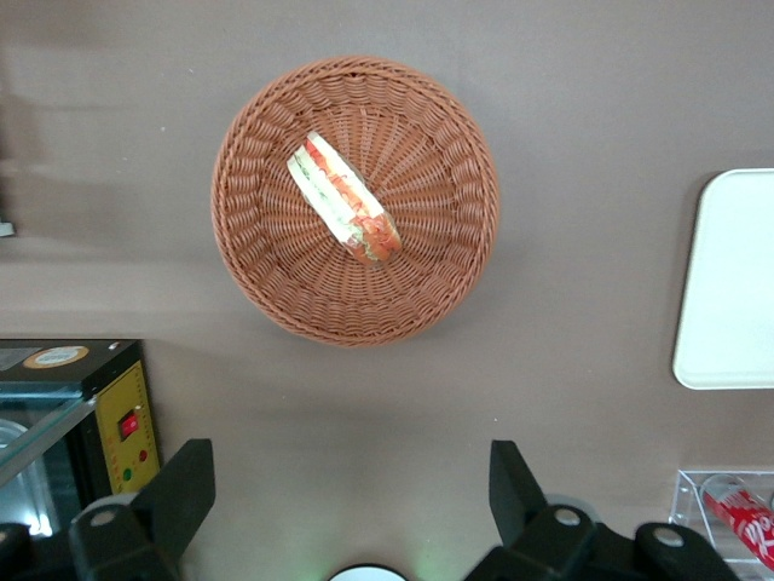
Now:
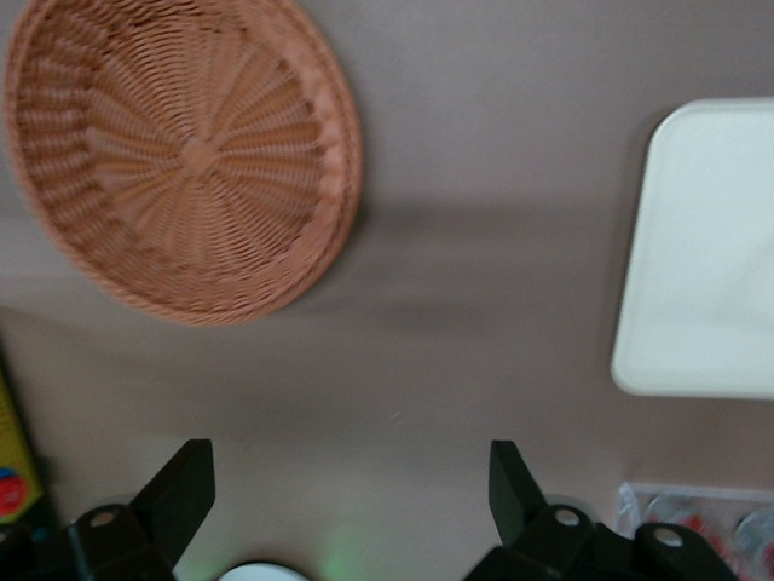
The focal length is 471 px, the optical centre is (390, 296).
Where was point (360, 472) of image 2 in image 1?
[462, 472]
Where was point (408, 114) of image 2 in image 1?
[521, 176]
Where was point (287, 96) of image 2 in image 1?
[430, 164]
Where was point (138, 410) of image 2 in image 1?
[266, 428]
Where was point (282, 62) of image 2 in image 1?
[429, 139]
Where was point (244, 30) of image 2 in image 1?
[401, 116]
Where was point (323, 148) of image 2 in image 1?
[459, 203]
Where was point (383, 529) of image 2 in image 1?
[478, 524]
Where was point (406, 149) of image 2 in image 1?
[518, 202]
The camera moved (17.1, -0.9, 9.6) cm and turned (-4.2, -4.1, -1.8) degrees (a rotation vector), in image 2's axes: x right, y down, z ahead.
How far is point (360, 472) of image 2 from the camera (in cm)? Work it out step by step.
In image 1: (462, 472)
Lens distortion: small
With the camera's turn undone = (462, 472) rotated by (4.2, 4.1, 1.8) degrees = (490, 438)
Shift in x = 490 - 360 = 130 px
Pixels from centre = 490 - 390 = 100 px
Depth = (focal length * move right - pixels from centre * move ahead) / shift = (471 * 17.1 - 100 * 9.6) / 130 = (8054.1 - 960) / 130 = 7094.1 / 130 = 54.6 cm
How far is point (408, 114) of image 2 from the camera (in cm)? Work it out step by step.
In image 1: (521, 176)
Lens distortion: small
With the camera's turn undone = (521, 176) rotated by (4.2, 4.1, 1.8) degrees = (566, 140)
Shift in x = 566 - 408 = 158 px
Pixels from centre = 566 - 390 = 176 px
Depth = (focal length * move right - pixels from centre * move ahead) / shift = (471 * 17.1 - 176 * 9.6) / 158 = (8054.1 - 1689.6) / 158 = 6364.5 / 158 = 40.3 cm
